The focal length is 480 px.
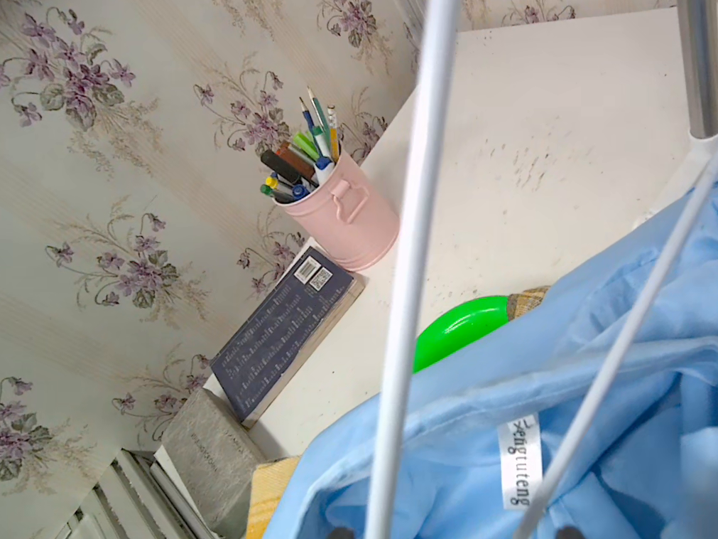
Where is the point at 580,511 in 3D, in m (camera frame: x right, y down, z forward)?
(0.081, 0.082, 0.160)

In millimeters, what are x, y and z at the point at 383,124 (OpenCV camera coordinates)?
(48, -223, 803)

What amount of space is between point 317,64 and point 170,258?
32.1 cm

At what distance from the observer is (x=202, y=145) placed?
650 millimetres

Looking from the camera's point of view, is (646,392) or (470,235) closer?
(646,392)

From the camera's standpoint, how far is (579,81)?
0.529 meters

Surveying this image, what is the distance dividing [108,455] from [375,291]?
388mm

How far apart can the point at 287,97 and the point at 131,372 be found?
0.389 meters

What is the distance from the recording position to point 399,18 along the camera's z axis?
783 mm

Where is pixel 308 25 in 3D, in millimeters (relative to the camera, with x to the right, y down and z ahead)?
(-62, -316, 699)

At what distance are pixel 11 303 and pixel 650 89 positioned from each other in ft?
2.287

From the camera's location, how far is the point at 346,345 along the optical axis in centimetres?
51.6

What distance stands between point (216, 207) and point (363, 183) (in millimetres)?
239

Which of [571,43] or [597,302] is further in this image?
[571,43]

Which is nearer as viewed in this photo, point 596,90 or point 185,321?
point 596,90

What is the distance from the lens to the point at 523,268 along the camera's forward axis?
16.98 inches

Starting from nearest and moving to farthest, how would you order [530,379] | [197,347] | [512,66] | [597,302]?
[530,379], [597,302], [512,66], [197,347]

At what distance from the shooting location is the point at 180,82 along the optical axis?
622mm

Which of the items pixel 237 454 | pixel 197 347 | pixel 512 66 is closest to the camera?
pixel 237 454

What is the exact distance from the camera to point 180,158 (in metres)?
0.638

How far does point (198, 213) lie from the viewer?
661mm

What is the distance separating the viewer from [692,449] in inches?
4.67

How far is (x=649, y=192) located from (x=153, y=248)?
22.14 inches
